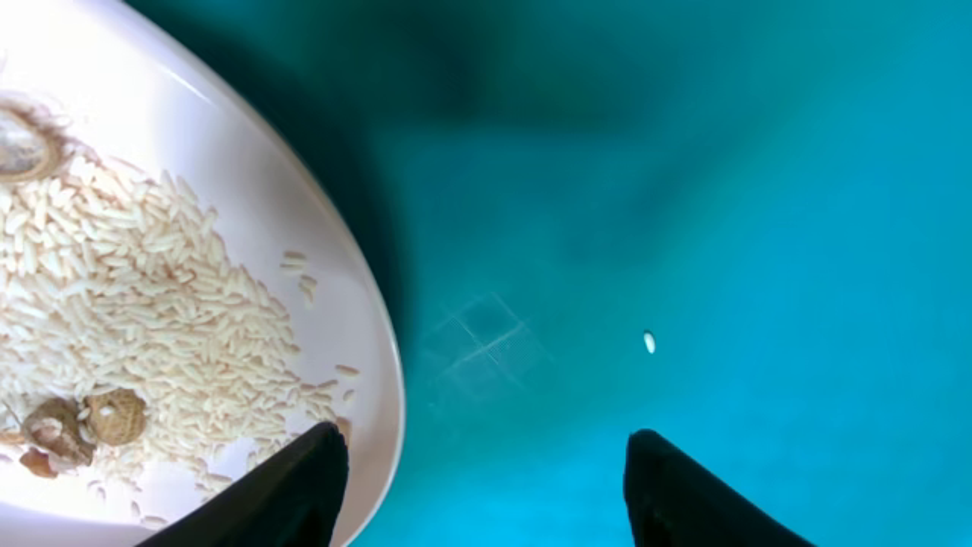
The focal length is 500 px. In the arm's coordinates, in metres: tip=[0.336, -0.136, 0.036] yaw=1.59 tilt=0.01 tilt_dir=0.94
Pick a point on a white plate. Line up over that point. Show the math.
White plate: pixel (160, 116)
Going straight down, the gripper lands at: (483, 334)
Gap right in the picture ≈ -0.067 m
Gap up in the picture ≈ 0.056 m
Picture right, in the arm's axes = (cos(yaw), sin(yaw)) = (cos(1.59), sin(1.59)) = (-0.019, 1.000)
Picture up, in the arm's axes = (-sin(yaw), cos(yaw)) = (-1.000, -0.019)
Move = gap right * picture right + gap up * picture up = -0.067 * (-0.019, 1.000) + 0.056 * (-1.000, -0.019) = (-0.055, -0.068) m
New position = tip + move = (0.336, -0.136) + (-0.055, -0.068) = (0.281, -0.204) m
Distance to move = sqrt((-0.055)^2 + (-0.068)^2) = 0.087 m
Lined up already (within 0.02 m)? 0.087 >= 0.02, so no
